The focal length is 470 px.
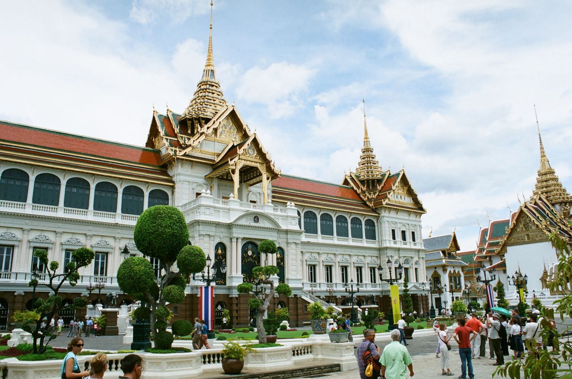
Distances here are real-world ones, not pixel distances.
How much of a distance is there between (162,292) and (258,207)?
19.9 meters

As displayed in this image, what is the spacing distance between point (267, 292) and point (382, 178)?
87.5 feet

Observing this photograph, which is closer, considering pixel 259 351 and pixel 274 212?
pixel 259 351

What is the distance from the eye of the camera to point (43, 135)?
3388 cm

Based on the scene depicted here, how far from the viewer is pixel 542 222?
5300cm

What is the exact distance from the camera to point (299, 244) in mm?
35719

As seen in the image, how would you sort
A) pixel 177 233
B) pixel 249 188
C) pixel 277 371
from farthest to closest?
1. pixel 249 188
2. pixel 177 233
3. pixel 277 371

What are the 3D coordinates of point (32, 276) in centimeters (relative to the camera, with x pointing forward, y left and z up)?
(2877, 1548, -532)

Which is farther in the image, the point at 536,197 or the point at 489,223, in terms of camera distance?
the point at 489,223

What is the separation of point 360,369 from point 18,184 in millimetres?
28598

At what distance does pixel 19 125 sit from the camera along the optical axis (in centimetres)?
3347

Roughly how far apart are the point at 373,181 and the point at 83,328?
36.6 m

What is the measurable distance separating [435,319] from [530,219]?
28.1 meters

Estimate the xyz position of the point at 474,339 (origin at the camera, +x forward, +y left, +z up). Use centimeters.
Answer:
(1570, -629, -500)

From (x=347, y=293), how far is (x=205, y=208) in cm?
1922

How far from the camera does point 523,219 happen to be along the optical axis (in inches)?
2175

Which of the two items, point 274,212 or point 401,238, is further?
point 401,238

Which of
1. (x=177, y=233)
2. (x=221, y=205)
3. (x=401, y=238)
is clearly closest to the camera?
(x=177, y=233)

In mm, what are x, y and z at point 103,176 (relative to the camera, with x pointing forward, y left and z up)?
(33312, 12904, 916)

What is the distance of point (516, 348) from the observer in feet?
47.6

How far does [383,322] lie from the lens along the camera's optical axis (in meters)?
37.9

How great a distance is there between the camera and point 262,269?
2045cm

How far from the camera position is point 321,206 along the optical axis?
45.3 meters
